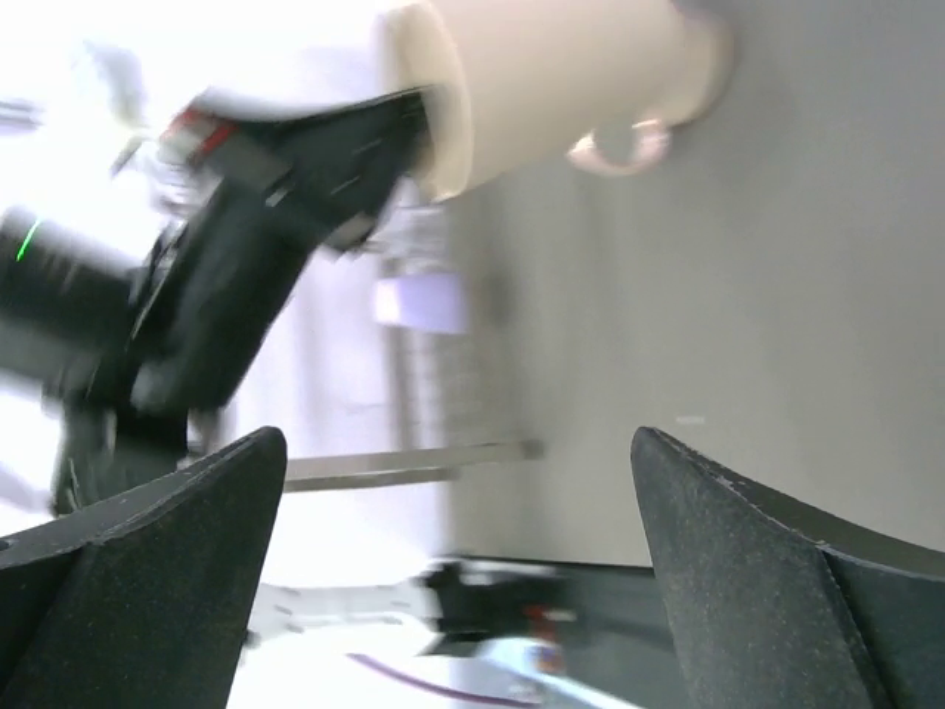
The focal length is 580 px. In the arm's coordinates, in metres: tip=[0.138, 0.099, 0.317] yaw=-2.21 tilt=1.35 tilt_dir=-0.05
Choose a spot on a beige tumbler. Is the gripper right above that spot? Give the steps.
Beige tumbler: at (526, 74)
Where the gripper would land: right of the picture
Error right in the picture: about -0.095 m
Error up in the picture: about 0.167 m
Picture right, in the arm's axes = (cos(yaw), sin(yaw)) = (cos(-2.21), sin(-2.21)) = (-0.597, -0.803)
Picture up, in the arm's axes = (-sin(yaw), cos(yaw)) = (0.803, -0.597)
Move = error right * picture right + error up * picture up = -0.095 * (-0.597, -0.803) + 0.167 * (0.803, -0.597) = (0.191, -0.023) m
Target = tip + move = (0.138, 0.099) + (0.191, -0.023) = (0.329, 0.076) m
Distance to move = sqrt(0.191^2 + (-0.023)^2) = 0.192 m
Lined up (within 0.02 m)? 0.192 >= 0.02, so no
